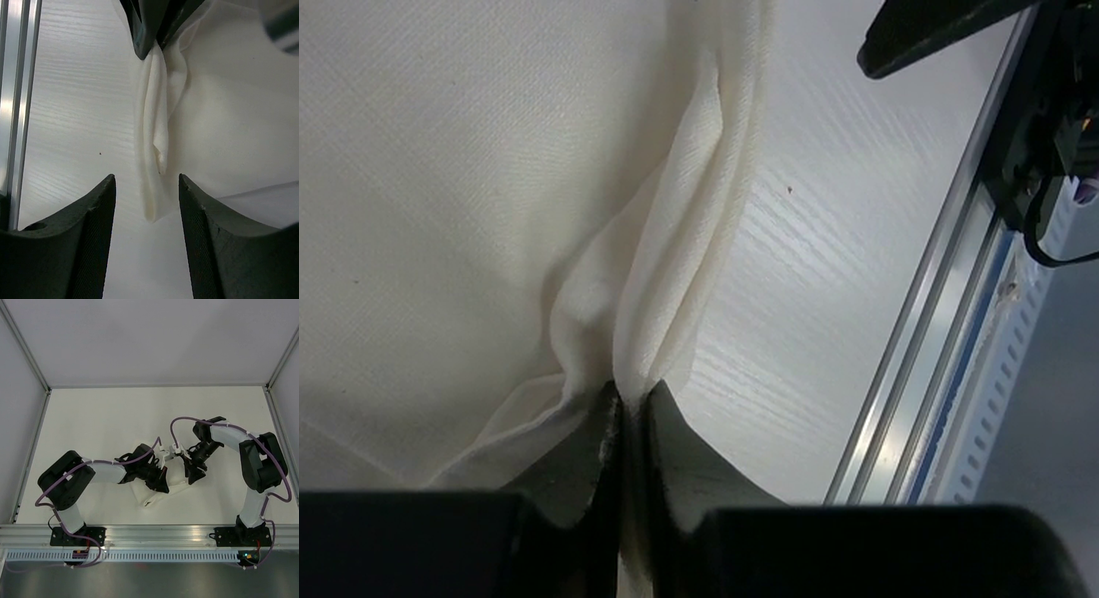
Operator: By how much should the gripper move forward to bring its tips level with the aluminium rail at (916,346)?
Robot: 7.3cm.
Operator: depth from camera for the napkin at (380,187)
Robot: 11.6cm.
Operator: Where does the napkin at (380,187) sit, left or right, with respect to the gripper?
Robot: Left.
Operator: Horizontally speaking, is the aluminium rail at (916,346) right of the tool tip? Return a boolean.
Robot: True
